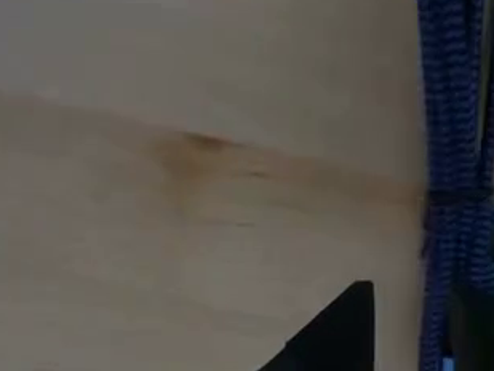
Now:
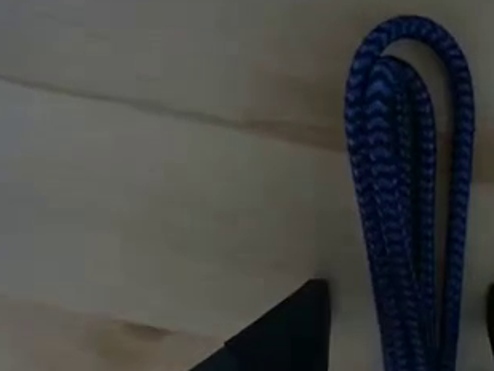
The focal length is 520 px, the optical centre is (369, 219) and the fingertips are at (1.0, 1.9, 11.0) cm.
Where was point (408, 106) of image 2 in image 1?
out of view
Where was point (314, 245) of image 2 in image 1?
[366, 55]
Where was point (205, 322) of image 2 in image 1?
[267, 134]
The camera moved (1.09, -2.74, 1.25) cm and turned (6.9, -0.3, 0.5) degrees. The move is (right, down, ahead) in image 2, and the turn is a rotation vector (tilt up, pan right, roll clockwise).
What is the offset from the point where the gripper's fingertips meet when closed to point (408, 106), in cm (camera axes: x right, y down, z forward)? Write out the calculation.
In image 1: out of view, so can't triangulate
Depth by eye ≈ 9.4 cm
Right of the camera = (x - centre x) · depth / focal length = (408 - 369) · 9.4 / 520 = 0.7 cm
Down from the camera = (y - centre y) · depth / focal length = (106 - 219) · 9.4 / 520 = -2.0 cm
From the fingertips = (right, down, depth) - fingertips = (0.7, -2.0, 9.4) - (1.0, 1.9, 11.0) = (-0.3, -3.9, -1.6) cm
If I closed now, would that point be between the fingertips? no
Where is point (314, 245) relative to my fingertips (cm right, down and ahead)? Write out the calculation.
In image 1: (366, 55)
Lens distortion: small
With the camera's turn undone = (366, 55) rotated by (-6.9, 0.3, -0.5) degrees = (368, 122)
Disparity in y = 122 - 245 = -123 px
Pixels from centre = 122 - 219 = -97 px
Depth = (focal length · move down - pixels from centre · move ahead) / disparity = (520 · (-2.74) - (-97) · 1.25) / (-123) = (-1424.8 - (-121.25)) / (-123) = -1303.55 / (-123) = 10.6 cm
Right of the camera = (x - centre x) · depth / focal length = (314 - 369) · 10.6 / 520 = -1.1 cm
Down from the camera = (y - centre y) · depth / focal length = (245 - 219) · 10.6 / 520 = 0.5 cm
From the fingertips = (right, down, depth) - fingertips = (-1.1, 0.5, 10.6) - (1.0, 1.9, 11.0) = (-2.1, -1.4, -0.4) cm
If I closed now, would that point be between the fingertips? maybe
